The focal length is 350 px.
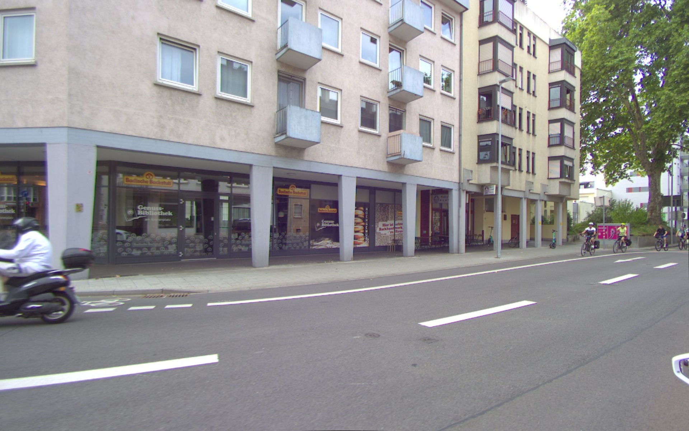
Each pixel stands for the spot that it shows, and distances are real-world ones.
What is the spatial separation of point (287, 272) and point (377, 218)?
9.63m

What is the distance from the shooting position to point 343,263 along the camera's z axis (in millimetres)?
13198

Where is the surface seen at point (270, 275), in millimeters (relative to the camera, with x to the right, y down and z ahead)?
(-2266, 1627, 10457)

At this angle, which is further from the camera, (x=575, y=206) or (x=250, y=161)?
(x=575, y=206)

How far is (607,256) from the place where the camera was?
55.4ft

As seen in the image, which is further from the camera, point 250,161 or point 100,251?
point 250,161

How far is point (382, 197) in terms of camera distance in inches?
779

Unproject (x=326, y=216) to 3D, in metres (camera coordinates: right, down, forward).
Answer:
(-1.03, -0.09, 17.51)

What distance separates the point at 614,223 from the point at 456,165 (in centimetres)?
1772

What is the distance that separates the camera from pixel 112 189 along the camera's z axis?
12.0m

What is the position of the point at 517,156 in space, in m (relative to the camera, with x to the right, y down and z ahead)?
(11.50, -3.98, 23.87)

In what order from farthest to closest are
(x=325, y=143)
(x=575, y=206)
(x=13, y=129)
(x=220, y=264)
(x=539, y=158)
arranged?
(x=575, y=206)
(x=539, y=158)
(x=325, y=143)
(x=220, y=264)
(x=13, y=129)

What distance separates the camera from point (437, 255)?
642 inches

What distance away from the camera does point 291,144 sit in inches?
508

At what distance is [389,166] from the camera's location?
16063 mm

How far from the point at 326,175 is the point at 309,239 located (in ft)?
10.0

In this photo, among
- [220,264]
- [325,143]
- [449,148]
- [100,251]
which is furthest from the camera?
[449,148]

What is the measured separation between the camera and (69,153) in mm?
8922

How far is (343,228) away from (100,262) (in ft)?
30.6

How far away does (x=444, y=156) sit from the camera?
61.1 ft

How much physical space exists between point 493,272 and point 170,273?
9720 mm

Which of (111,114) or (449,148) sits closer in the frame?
(111,114)

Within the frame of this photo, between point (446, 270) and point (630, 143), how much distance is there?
1513 inches
